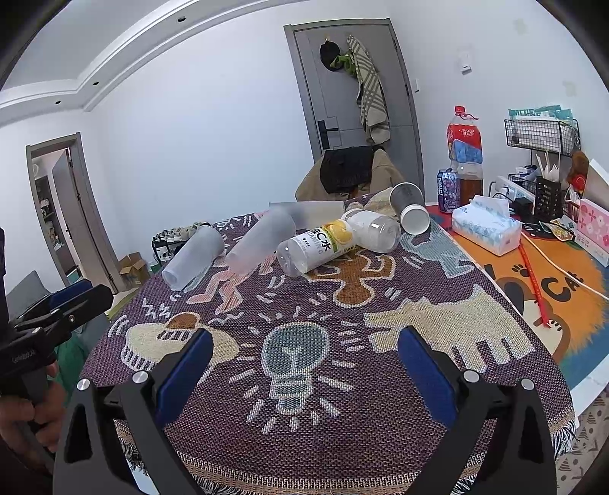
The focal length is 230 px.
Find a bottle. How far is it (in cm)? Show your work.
Position in the image: (377, 232)
Edge pixels: (365, 248), (375, 212)
Size in the image = √((375 − 365)² + (248 − 212)²) = 37 px
Real size ≈ 6.6 cm
Distance = focal length × real size / size in the image = 230 × 6.6 / 37 = 41.0 cm
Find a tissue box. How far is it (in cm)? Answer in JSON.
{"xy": [485, 222], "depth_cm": 33.6}
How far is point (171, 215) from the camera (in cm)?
202.4
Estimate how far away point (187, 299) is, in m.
0.40
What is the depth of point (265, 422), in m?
0.18
